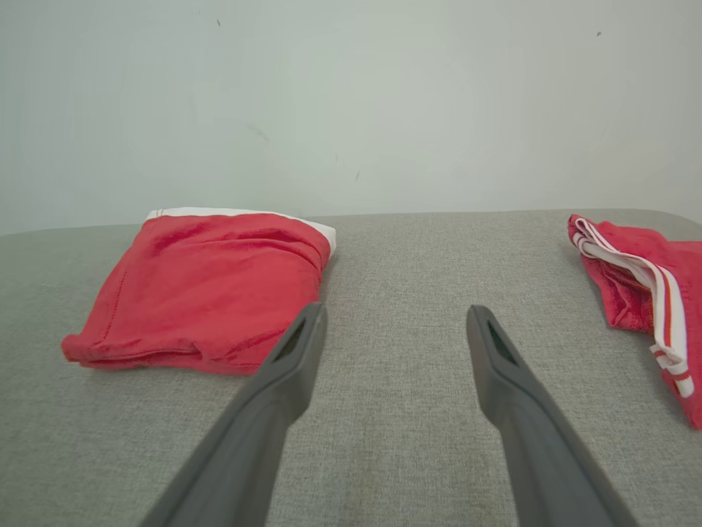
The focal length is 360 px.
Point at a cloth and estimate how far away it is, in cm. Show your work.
Position in the image: (211, 284)
Endpoints: (102, 286), (317, 294)
Size in the image = √((317 - 102)² + (294 - 286)²) = 215 px
Physical size ≈ 15.0 cm
Distance from the camera = focal length · physical size / size in the image = 360 · 15.0 / 215 = 25.1 cm
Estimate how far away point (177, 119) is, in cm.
60.8
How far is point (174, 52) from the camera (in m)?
0.554
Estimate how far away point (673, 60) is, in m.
0.515
